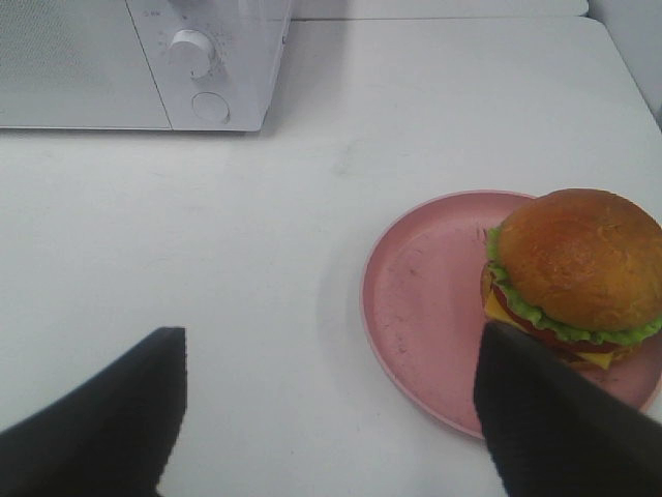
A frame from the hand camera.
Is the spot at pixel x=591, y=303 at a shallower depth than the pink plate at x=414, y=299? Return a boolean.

true

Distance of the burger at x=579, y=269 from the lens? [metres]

Somewhere near 0.302 metres.

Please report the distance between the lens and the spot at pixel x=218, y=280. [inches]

Estimated at 16.9 inches.

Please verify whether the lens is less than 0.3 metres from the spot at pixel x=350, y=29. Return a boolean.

false

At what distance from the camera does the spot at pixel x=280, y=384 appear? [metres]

It's 0.370 metres away.

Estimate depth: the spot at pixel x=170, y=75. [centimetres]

Around 47.7 centimetres.

